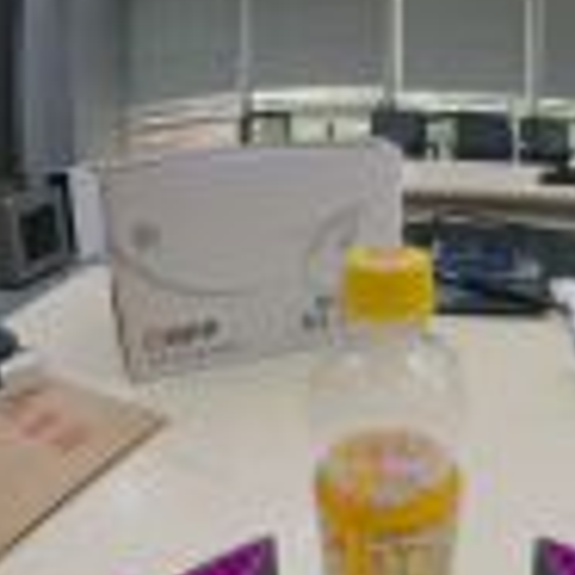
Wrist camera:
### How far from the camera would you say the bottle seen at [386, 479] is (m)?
Approx. 0.177 m

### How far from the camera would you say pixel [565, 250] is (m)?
Approx. 1.901 m

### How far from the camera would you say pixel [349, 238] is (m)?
Approx. 0.569 m

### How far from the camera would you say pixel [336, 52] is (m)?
Approx. 4.762 m

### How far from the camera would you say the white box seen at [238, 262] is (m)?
Approx. 0.544 m

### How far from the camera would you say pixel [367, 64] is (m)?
Approx. 4.769 m

